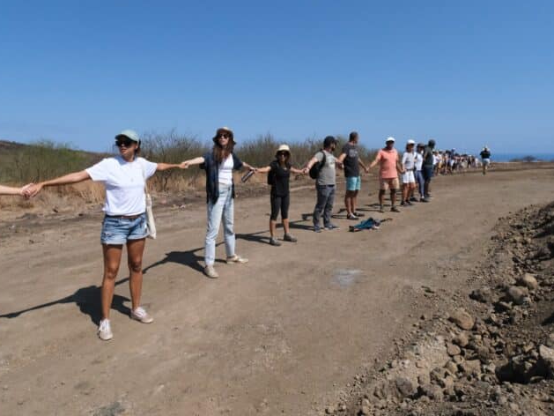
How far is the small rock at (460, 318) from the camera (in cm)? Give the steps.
Opposite edges: (450, 313), (472, 328)
Actual span ≈ 29.3 cm
Span in the image = sqrt((472 - 450)^2 + (328 - 313)^2) = 27 px
Focal length ≈ 400 px
Depth = focal length * actual span / span in the image = 400 * 29.3 / 27 = 434.1 cm
